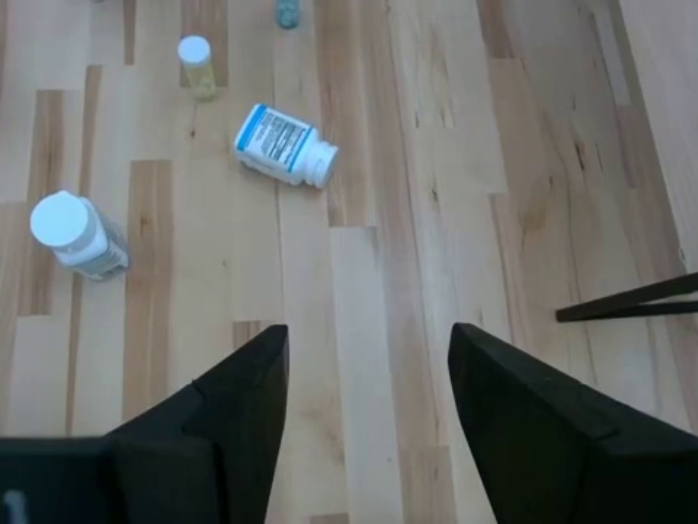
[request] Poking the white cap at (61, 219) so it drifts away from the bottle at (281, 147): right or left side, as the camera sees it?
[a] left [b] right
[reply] [b]
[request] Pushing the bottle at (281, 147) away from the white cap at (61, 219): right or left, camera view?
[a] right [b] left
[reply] [a]
